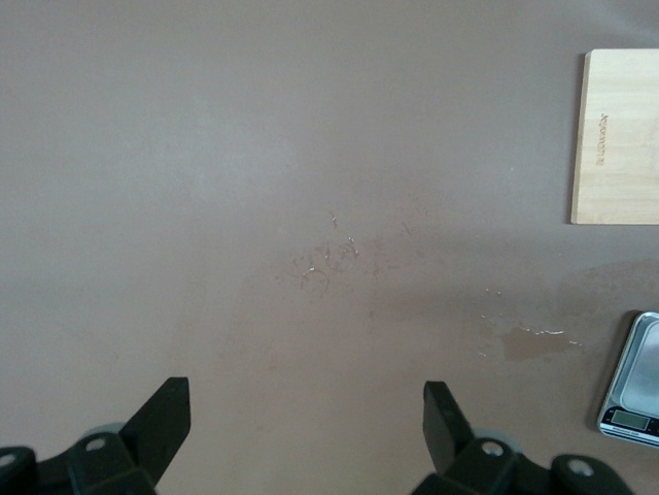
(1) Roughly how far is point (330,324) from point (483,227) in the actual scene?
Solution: ~275mm.
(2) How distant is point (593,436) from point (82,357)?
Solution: ~833mm.
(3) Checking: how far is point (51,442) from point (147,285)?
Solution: ~324mm.
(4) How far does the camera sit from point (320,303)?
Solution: ~618mm.
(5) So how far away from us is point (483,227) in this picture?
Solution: ~595mm.
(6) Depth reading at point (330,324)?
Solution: ~622mm.
